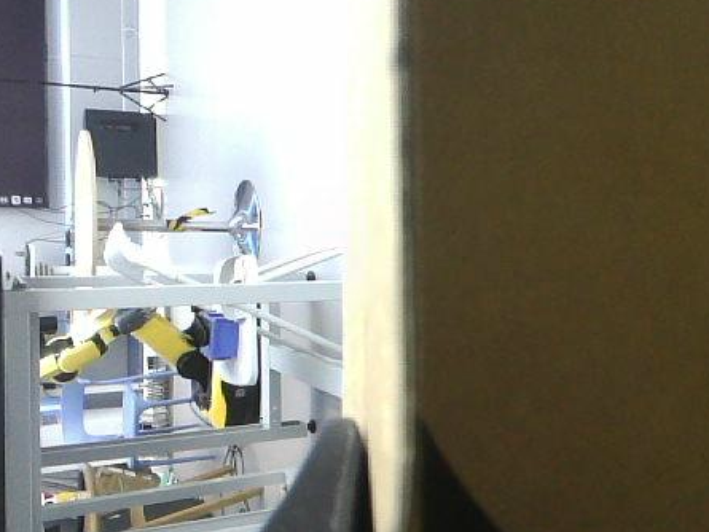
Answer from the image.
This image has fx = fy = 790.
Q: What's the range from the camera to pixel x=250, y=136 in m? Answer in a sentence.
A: Seen from the camera, pixel x=250, y=136 lies at a depth of 3.07m.
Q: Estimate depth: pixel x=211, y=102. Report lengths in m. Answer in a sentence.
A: The distance from the camera to pixel x=211, y=102 is 3.53m.
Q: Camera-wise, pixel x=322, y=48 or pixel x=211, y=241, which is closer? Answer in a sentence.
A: From the camera's viewpoint, the closer of pixel x=322, y=48 and pixel x=211, y=241 is pixel x=322, y=48.
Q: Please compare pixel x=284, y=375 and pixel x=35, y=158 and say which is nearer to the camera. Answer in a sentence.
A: In the comparison between pixel x=284, y=375 and pixel x=35, y=158, the closer to the camera is pixel x=284, y=375.
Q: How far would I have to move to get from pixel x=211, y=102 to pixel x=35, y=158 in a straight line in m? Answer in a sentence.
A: From pixel x=211, y=102 to pixel x=35, y=158 it is 1.16m.
